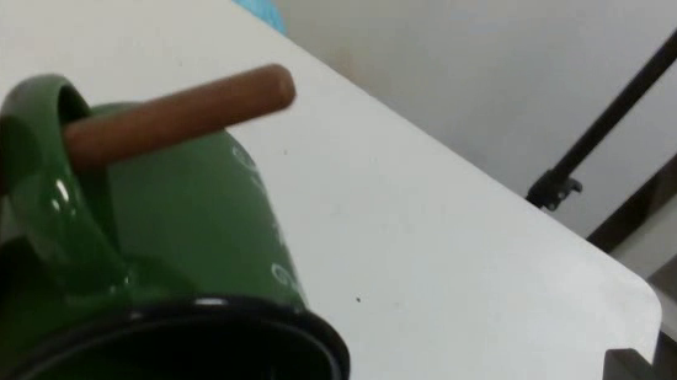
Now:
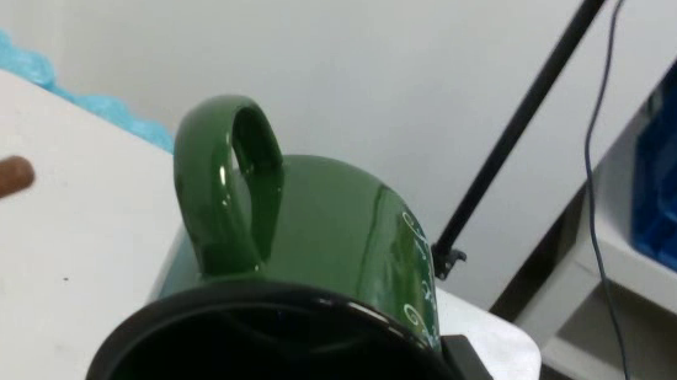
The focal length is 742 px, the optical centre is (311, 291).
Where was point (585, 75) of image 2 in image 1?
out of view
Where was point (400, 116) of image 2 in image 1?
[522, 23]
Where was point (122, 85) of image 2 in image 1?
out of view
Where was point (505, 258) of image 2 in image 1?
[609, 193]
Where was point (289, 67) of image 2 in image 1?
out of view
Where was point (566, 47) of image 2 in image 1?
out of view
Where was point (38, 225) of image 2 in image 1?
hidden
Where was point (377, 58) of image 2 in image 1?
out of view
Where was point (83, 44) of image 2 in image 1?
out of view
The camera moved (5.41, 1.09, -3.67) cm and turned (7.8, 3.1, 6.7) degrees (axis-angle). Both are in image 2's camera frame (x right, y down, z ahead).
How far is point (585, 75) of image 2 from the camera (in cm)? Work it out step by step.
Match in image 1: out of view, so can't triangulate
Depth: about 86.7 cm
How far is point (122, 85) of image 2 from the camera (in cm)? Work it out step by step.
Match in image 1: out of view, so can't triangulate
Depth: about 105.9 cm
